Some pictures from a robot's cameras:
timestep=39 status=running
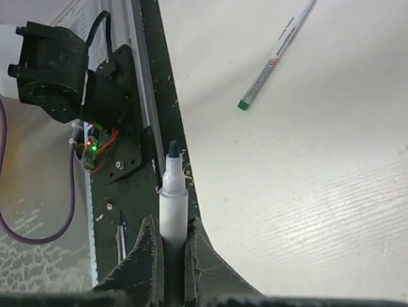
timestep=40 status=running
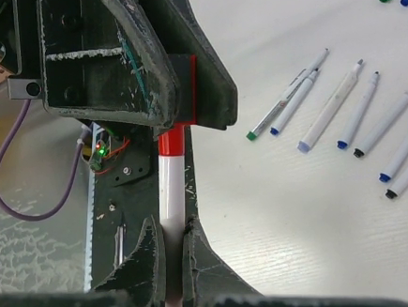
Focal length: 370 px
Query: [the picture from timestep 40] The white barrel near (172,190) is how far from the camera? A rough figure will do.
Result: about 5 in
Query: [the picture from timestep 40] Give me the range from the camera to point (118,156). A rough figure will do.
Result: about 20 in
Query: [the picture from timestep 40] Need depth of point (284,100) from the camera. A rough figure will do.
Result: about 16 in
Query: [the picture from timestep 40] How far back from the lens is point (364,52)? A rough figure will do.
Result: about 16 in
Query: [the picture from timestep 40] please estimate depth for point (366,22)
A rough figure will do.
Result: about 16 in
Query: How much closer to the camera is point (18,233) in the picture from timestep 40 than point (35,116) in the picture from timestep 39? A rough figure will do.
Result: 4 in
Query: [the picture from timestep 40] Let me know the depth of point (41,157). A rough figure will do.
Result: about 24 in
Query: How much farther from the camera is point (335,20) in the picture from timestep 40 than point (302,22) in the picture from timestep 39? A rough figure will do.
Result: 3 in
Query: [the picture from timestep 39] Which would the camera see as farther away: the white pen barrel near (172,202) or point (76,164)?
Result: point (76,164)
